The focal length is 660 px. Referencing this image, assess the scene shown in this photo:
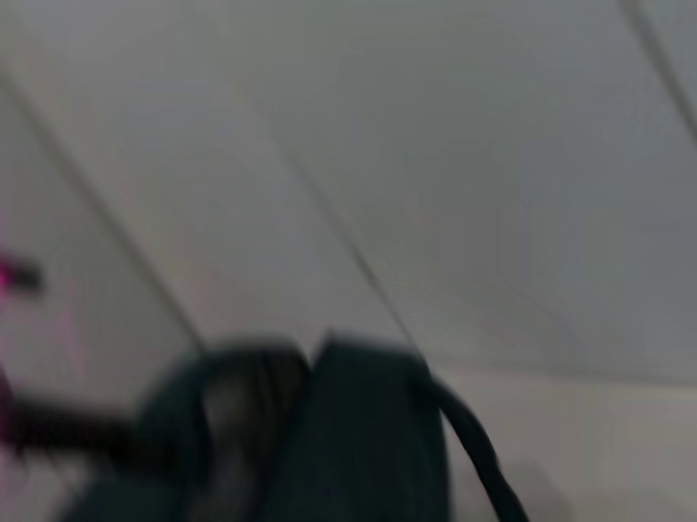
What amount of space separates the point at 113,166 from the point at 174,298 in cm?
36.1

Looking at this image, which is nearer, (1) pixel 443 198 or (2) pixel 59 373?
(1) pixel 443 198

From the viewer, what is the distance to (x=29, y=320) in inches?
51.21

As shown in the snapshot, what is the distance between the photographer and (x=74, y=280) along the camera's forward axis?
4.332 ft

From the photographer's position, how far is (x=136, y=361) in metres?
1.38

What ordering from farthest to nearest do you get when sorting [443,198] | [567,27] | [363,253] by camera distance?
1. [363,253]
2. [443,198]
3. [567,27]

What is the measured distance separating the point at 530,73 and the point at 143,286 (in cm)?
114.1

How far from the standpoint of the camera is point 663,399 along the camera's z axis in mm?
441

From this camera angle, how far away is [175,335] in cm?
140.2

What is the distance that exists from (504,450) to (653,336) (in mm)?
129

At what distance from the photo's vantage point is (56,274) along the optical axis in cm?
130.9

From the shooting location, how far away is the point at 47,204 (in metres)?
1.29

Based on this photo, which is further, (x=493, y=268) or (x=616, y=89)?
(x=493, y=268)

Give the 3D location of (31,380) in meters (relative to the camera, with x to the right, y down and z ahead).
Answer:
(-0.640, 0.231, 1.312)

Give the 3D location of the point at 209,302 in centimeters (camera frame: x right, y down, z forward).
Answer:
(-25.2, 6.8, 113.5)

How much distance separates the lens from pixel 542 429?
47.5 cm

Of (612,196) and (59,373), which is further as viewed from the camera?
(59,373)

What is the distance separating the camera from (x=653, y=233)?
383 millimetres

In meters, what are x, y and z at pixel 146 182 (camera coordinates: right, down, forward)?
(-0.306, -0.119, 0.967)

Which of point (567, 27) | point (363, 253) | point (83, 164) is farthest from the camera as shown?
point (83, 164)

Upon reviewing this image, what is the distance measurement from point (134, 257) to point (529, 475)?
1.10 meters

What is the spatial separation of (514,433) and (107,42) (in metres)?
0.61

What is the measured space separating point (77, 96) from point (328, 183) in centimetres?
55.1
